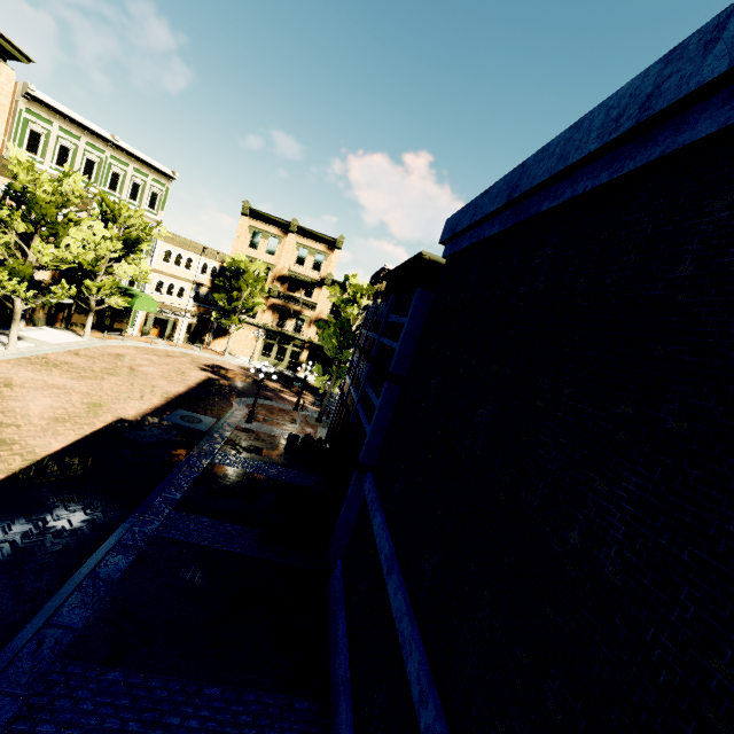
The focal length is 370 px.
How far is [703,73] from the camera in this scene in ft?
9.50

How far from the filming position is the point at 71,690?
6.06 meters

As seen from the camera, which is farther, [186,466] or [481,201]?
[186,466]

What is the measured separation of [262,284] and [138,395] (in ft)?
59.3

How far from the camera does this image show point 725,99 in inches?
111

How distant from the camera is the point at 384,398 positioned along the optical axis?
10586 mm

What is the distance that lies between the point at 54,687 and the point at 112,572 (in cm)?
261

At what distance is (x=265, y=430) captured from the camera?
20469 millimetres

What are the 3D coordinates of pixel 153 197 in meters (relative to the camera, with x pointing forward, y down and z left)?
(30.58, -14.09, 17.82)

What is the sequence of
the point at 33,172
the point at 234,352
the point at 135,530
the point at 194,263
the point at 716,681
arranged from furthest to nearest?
the point at 234,352 → the point at 194,263 → the point at 33,172 → the point at 135,530 → the point at 716,681

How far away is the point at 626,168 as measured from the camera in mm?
3664

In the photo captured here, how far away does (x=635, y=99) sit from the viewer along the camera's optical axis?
11.8 feet

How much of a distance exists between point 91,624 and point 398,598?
6.30 m

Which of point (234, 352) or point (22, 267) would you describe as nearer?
point (22, 267)

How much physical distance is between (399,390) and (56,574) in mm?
9105

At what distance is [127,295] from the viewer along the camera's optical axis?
27.7 metres

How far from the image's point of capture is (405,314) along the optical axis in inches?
459

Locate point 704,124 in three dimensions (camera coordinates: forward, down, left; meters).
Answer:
(2.93, -1.94, -2.70)

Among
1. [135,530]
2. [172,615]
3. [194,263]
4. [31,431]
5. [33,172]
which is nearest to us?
[172,615]

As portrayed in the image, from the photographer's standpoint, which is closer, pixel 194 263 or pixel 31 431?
pixel 31 431

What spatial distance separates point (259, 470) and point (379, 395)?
721 cm

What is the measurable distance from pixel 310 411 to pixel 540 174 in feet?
80.3

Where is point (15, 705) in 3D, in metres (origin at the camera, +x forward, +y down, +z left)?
(5.65, 5.22, 5.41)
